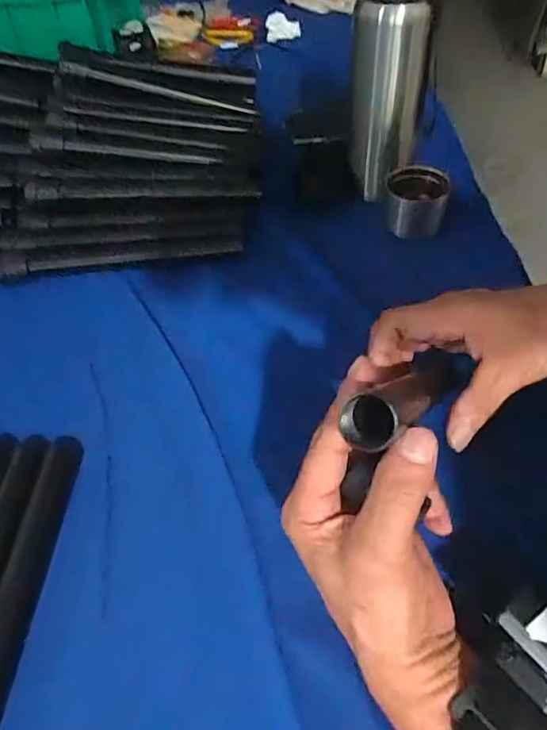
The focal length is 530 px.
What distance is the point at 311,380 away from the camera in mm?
455

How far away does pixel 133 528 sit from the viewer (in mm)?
361

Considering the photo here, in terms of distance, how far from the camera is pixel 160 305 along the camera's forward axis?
0.490 meters

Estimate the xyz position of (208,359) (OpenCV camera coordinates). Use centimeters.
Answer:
(-5.5, -0.4, 45.3)

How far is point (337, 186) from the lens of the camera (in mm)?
596

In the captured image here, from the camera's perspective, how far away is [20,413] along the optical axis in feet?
1.411

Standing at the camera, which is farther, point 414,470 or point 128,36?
point 128,36

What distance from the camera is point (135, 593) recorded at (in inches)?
13.49

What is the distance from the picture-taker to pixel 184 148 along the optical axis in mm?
601

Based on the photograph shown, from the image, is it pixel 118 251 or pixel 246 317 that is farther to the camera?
pixel 118 251

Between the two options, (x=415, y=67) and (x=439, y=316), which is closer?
(x=439, y=316)

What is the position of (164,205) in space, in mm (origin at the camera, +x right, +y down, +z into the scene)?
(-116, -169, 567)

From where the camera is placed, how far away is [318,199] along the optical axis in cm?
58.9

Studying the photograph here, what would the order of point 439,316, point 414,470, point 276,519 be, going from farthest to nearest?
point 276,519 → point 439,316 → point 414,470

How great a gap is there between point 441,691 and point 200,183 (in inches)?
19.77

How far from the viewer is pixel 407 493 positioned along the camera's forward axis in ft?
0.773

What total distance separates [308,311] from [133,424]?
0.618 ft

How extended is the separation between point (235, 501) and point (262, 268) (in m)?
0.236

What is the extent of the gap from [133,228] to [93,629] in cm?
38.8

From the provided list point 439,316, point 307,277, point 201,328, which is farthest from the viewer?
point 307,277

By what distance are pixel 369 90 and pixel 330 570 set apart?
0.457 meters

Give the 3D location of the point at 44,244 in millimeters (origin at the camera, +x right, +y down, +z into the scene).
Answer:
(-238, -125, 556)
